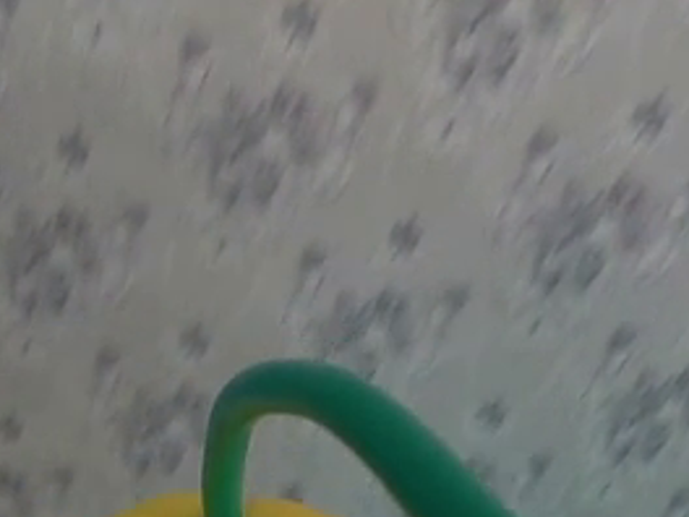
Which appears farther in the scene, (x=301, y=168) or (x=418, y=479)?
(x=301, y=168)

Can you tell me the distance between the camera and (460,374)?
0.390m

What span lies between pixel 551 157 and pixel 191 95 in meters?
0.119

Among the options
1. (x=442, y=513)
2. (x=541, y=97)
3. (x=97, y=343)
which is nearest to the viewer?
(x=442, y=513)

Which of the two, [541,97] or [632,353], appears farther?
[632,353]

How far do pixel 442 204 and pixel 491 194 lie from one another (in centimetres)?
1.6

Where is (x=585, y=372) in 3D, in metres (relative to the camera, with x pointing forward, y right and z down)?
(0.392, 0.087, 0.041)

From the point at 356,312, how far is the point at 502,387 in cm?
6.5

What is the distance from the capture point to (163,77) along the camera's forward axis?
0.318 m

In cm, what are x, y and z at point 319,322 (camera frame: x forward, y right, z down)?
(37.4, -1.0, 2.2)

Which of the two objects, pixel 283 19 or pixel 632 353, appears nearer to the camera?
pixel 283 19

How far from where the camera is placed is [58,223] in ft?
1.135

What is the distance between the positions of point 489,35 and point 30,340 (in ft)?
0.645

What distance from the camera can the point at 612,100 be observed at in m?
0.332

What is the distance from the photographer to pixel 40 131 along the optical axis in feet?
1.070

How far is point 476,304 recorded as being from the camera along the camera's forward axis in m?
0.373

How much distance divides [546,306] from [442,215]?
0.054 meters

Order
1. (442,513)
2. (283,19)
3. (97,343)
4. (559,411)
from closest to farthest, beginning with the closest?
(442,513)
(283,19)
(97,343)
(559,411)

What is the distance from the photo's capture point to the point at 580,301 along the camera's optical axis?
0.374 meters

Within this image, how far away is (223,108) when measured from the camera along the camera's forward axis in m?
0.325

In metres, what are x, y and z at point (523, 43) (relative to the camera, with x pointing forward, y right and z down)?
(0.320, 0.054, -0.066)

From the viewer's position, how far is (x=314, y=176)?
1.118 feet

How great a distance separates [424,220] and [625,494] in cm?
15.3
